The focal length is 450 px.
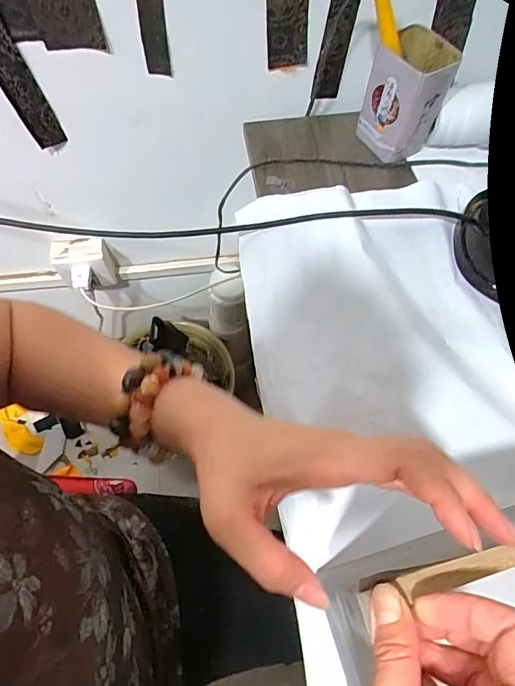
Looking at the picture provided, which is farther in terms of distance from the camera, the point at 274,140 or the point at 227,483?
the point at 274,140

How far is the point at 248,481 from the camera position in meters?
0.221

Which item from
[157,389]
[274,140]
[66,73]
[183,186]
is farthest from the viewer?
[183,186]

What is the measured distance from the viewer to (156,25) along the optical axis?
1.477 ft

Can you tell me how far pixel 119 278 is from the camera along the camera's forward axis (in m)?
0.866

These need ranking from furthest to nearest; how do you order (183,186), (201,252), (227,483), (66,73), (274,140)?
(201,252) > (183,186) > (274,140) > (66,73) > (227,483)

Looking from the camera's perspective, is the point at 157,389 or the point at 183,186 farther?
the point at 183,186

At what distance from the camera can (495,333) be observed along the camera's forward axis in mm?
440

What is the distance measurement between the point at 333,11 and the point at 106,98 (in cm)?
27.7

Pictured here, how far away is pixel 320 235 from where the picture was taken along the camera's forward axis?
0.470 meters

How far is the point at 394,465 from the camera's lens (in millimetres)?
196

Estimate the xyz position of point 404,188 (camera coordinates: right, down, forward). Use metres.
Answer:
(0.170, -0.180, 0.520)

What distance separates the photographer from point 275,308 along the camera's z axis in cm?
46.2

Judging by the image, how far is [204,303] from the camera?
97.8cm

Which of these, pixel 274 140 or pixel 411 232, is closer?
pixel 411 232

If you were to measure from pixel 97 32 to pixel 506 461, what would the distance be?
58.2cm

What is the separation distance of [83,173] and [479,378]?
0.567 m

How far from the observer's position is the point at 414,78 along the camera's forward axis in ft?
1.453

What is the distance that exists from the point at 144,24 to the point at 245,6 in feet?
0.343

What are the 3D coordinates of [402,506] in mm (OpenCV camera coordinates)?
(120, 135, 370)

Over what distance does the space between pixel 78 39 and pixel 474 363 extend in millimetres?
520

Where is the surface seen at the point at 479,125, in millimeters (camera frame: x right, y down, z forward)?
(266, -261, 538)

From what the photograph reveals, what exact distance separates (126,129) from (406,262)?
396mm
